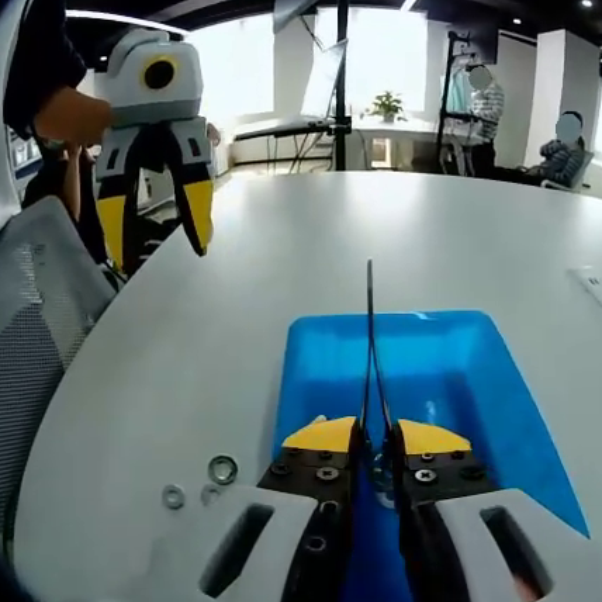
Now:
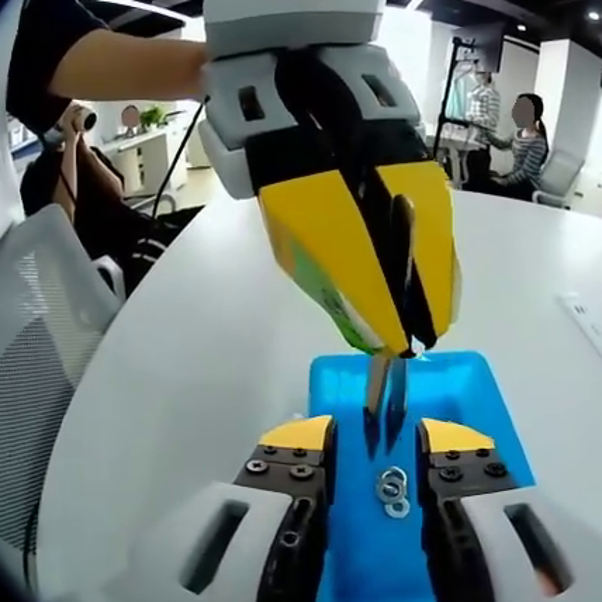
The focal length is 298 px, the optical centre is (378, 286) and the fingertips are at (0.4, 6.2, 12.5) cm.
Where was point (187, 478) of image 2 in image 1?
[173, 461]
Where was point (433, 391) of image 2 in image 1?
[436, 357]
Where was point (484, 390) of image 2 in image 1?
[493, 355]
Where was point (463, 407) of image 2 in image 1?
[470, 374]
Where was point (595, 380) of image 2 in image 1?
out of view
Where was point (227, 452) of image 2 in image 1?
[215, 431]
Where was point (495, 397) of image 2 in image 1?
[507, 362]
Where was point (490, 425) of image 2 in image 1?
[501, 395]
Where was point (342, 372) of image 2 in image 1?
[329, 335]
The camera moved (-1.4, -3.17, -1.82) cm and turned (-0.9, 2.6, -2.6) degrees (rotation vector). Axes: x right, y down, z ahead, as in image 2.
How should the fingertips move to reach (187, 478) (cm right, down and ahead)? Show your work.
Match in image 1: (173, 461)
Lens distortion: too large to triangulate
Estimated depth ≈ 14.0 cm
Right of the camera ≈ -13.0 cm
Down from the camera ≈ 13.1 cm
Offset = (right, down, depth) − fingertips = (-13.0, 13.1, 14.0) − (0.4, 6.2, 12.5) = (-13.4, 6.9, 1.5) cm
If I closed now, would that point be between the fingertips? no
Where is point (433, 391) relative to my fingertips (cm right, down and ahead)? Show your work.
Match in image 1: (436, 357)
Lens distortion: too large to triangulate
Estimated depth ≈ 21.6 cm
Right of the camera ≈ 4.2 cm
Down from the camera ≈ 8.1 cm
Offset = (right, down, depth) − fingertips = (4.2, 8.1, 21.6) − (0.4, 6.2, 12.5) = (3.8, 1.9, 9.1) cm
If I closed now, would that point be between the fingertips? no
